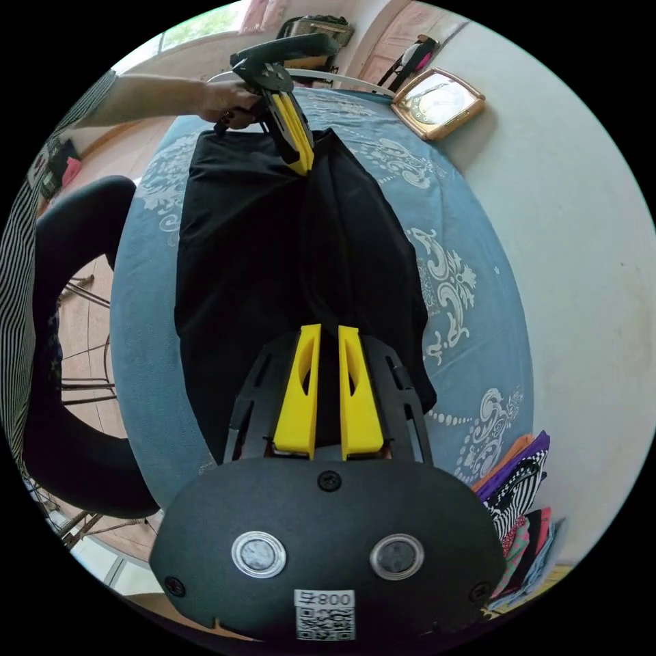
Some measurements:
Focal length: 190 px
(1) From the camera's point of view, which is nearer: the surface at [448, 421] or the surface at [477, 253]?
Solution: The surface at [448, 421]
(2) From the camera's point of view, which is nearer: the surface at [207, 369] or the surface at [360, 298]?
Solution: The surface at [207, 369]
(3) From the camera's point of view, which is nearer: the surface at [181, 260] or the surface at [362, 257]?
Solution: The surface at [181, 260]
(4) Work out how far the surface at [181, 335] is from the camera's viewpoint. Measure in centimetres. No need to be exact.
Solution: 28 centimeters
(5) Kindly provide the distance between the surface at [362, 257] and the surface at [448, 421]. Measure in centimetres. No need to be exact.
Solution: 48 centimeters
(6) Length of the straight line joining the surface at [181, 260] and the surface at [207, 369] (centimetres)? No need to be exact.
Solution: 21 centimeters
